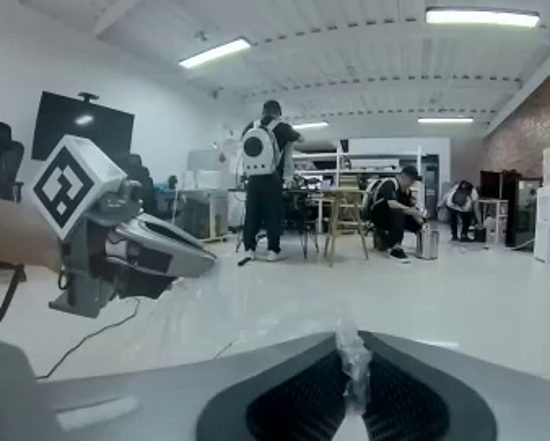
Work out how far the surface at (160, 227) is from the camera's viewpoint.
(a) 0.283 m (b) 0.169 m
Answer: a
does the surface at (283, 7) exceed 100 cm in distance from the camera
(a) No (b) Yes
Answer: b
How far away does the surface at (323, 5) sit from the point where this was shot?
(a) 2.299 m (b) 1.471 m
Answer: a
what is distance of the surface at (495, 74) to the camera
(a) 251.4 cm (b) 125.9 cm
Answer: a
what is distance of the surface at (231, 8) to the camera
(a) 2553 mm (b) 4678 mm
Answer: a
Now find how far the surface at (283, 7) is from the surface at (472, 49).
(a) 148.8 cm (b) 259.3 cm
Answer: b
